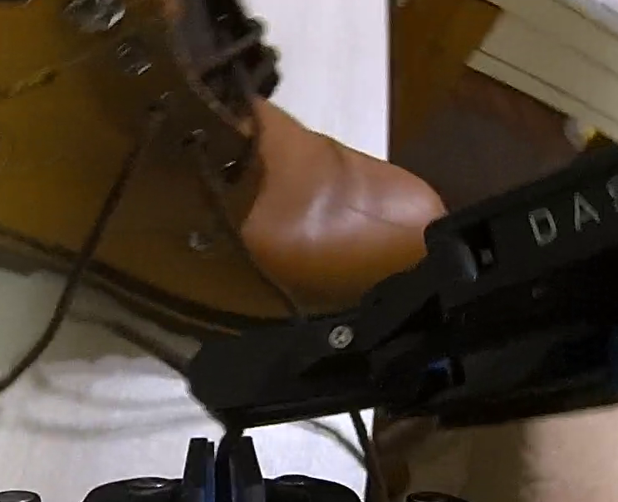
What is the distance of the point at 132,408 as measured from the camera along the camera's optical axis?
0.246 meters

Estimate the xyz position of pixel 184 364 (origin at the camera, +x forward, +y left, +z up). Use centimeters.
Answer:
(26.6, 5.4, -4.9)

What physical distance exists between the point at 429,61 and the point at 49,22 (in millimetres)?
613

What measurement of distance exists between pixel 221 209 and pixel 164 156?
0.031 metres

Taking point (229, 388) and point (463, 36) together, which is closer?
point (229, 388)

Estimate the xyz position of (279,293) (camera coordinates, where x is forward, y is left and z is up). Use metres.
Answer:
(0.254, 0.012, -0.017)

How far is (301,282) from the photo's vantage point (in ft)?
0.833

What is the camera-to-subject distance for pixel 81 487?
0.716 ft

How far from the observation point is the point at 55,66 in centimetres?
17.2

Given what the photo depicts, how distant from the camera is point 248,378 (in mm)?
190

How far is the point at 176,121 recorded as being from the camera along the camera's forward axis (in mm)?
195

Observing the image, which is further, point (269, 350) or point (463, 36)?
point (463, 36)

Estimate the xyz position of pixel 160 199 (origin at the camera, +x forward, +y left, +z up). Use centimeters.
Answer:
(21.6, 5.2, 1.9)

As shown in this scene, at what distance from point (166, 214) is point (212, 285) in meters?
0.040

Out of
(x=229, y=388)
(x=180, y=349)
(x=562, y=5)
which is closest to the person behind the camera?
(x=229, y=388)

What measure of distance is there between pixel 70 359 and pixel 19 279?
1.84 inches

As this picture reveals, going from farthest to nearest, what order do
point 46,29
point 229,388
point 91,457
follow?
point 91,457
point 229,388
point 46,29

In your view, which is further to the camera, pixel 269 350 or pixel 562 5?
pixel 562 5

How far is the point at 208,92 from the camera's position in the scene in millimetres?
196

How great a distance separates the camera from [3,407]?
224mm

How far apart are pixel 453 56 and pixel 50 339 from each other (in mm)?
595

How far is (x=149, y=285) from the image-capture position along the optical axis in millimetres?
247

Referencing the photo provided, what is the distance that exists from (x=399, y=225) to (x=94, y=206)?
13.6 cm
